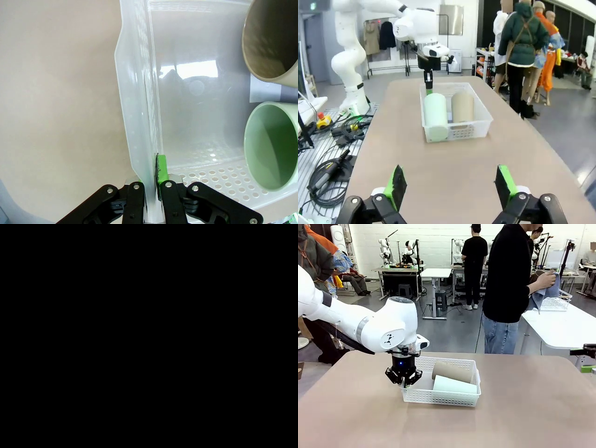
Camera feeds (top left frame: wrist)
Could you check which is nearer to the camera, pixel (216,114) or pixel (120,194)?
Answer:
Pixel (120,194) is nearer the lens.
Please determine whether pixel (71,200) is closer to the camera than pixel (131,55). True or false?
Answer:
False
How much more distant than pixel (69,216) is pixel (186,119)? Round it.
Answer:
It's 5 inches deeper.
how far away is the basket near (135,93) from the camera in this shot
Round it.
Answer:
Approximately 3 inches.
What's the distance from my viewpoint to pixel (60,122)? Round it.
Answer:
Around 8 inches.
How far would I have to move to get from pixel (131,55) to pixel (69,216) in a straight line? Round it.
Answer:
Looks like 4 inches.
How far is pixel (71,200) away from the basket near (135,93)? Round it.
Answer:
They're about 11 inches apart.
